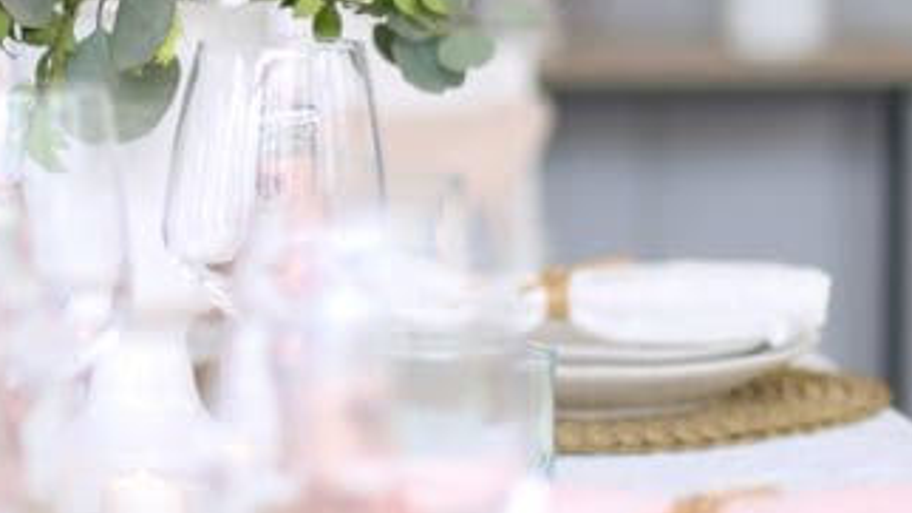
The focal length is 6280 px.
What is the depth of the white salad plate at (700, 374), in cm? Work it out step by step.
Edge pixels: (553, 371), (814, 371)
Actual span ≈ 11.8 cm
Apparent span = 814 - 553 = 261 px
Distance from the camera = focal length * actual span / apparent span = 6280 * 11.8 / 261 = 283.9 cm
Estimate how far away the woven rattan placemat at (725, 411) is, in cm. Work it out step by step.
Edge pixels: (555, 440), (881, 386)
Actual span ≈ 14.7 cm
Apparent span = sqrt((881 - 555)^2 + (440 - 386)^2) = 330 px
Distance from the camera = focal length * actual span / apparent span = 6280 * 14.7 / 330 = 279.7 cm
